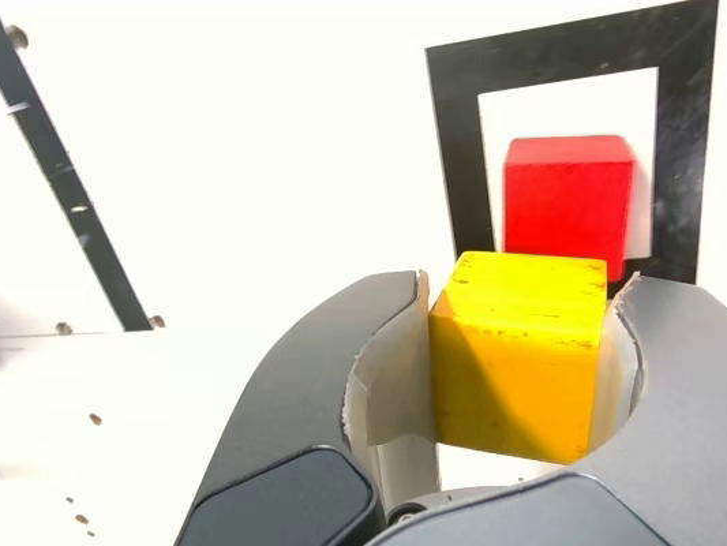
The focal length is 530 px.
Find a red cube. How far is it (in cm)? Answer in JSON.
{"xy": [565, 183], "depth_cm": 16.5}
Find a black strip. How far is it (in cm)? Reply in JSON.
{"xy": [47, 149], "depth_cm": 24.3}
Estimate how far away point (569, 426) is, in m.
0.115
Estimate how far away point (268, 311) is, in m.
0.265
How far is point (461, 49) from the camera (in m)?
0.189
